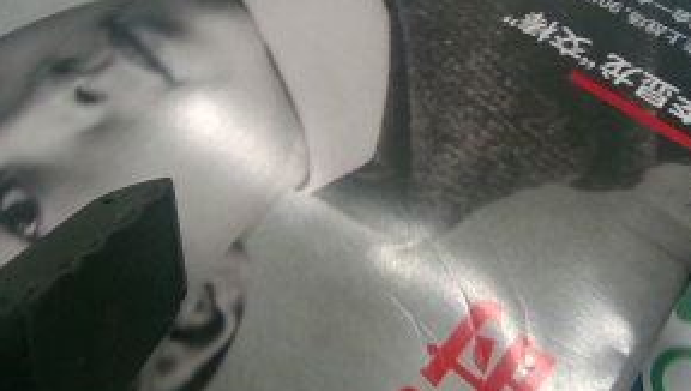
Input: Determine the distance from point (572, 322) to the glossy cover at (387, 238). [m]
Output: 0.037 m
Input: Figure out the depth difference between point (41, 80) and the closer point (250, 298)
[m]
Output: 0.024 m
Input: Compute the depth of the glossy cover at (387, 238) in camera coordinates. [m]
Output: 0.089 m
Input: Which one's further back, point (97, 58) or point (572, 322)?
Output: point (97, 58)
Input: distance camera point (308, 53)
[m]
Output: 0.108 m
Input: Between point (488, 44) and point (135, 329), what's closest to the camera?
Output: point (135, 329)
